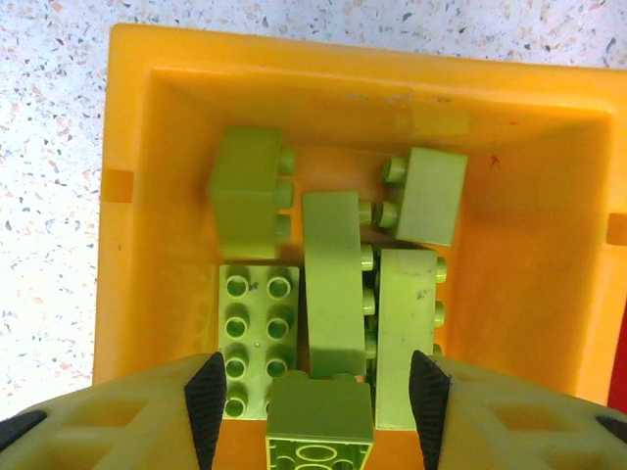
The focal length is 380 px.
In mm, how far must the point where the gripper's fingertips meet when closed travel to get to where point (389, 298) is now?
45

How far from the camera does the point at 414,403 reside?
0.295 feet

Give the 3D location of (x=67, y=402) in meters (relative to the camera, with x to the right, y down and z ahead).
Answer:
(-0.042, 0.029, 0.065)

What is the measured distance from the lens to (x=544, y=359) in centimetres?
9.7

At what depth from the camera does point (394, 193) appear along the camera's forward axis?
0.139 meters

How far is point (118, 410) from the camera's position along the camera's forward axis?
0.227 ft

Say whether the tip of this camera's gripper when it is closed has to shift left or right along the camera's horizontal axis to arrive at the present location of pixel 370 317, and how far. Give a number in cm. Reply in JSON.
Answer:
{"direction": "right", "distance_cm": 1.9}

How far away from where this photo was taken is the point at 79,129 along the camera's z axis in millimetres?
158

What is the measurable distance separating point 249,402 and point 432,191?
0.350 feet

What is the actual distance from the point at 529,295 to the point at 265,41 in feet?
0.309

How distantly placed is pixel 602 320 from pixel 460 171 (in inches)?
2.29

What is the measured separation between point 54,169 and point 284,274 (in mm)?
108

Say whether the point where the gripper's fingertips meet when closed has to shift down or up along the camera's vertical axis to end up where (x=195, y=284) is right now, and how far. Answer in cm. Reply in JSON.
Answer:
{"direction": "up", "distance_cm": 1.8}

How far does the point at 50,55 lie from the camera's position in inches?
6.17

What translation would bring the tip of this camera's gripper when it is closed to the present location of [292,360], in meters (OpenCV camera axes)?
(-0.009, 0.015, 0.055)

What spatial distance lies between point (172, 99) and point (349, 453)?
111 mm

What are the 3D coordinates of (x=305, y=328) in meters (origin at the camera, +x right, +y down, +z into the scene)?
(-0.003, 0.037, 0.150)

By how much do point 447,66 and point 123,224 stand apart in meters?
0.078

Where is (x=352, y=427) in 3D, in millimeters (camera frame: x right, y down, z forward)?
(11, 57, 112)

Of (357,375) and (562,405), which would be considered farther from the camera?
(357,375)

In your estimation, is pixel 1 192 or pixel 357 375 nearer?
pixel 357 375

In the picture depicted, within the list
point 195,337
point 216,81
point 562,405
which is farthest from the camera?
point 195,337

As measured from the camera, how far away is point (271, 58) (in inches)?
3.18

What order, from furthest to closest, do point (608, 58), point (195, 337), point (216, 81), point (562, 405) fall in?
point (608, 58), point (195, 337), point (216, 81), point (562, 405)

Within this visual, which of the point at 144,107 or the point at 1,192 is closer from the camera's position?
the point at 144,107

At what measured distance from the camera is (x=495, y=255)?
12.8 cm

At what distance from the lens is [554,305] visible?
95 millimetres
